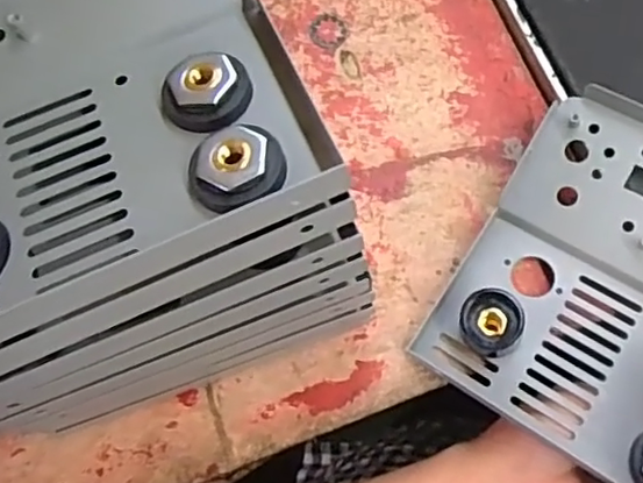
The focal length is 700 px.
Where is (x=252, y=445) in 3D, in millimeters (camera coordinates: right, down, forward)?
(-32, 98, 356)

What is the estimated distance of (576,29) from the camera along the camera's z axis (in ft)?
1.274

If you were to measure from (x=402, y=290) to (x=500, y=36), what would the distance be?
0.541 feet

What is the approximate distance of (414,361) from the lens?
363 millimetres

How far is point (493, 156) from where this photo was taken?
1.275 ft

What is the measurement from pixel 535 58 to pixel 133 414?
29.1 centimetres

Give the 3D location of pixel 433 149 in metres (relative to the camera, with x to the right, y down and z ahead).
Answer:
(0.064, -0.053, 0.391)

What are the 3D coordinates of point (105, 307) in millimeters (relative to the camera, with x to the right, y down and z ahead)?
(-66, 20, 224)

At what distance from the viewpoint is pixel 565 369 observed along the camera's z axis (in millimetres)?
346

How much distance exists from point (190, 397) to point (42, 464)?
7.6 centimetres

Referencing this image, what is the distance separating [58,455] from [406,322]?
183mm

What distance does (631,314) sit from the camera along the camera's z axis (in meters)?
0.345

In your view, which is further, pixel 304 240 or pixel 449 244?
pixel 449 244

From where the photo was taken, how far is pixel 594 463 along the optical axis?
32.9 centimetres

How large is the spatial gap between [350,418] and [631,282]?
0.515ft

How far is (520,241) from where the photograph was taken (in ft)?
1.214

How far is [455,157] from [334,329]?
4.62 inches

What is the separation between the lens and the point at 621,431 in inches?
12.92

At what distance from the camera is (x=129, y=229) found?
0.755 ft
